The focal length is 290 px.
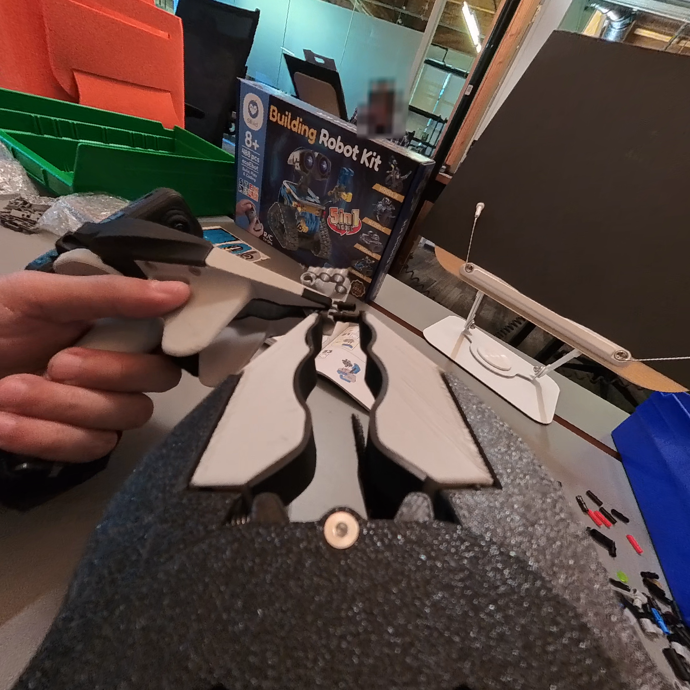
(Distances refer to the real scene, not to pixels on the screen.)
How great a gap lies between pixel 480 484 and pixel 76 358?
16.5 centimetres

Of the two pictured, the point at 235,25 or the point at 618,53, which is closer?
the point at 618,53

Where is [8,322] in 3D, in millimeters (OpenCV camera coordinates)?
(-145, -10, 125)

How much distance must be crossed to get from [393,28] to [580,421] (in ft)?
15.101

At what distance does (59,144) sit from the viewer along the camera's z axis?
47.4 cm

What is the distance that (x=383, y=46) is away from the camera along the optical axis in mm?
3332

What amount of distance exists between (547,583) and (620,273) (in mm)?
411

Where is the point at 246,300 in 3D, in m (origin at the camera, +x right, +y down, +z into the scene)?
(-0.050, -0.023, 0.146)

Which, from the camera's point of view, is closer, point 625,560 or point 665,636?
point 665,636

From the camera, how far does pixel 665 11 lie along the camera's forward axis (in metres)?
2.479

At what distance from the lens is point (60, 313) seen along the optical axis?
0.427ft

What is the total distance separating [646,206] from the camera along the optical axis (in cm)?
31.8

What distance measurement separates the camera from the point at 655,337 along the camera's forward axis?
0.310m

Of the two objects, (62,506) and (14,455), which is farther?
(62,506)

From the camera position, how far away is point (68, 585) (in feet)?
0.494

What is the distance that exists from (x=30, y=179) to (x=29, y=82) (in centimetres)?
17.4

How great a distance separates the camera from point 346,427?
0.290 metres
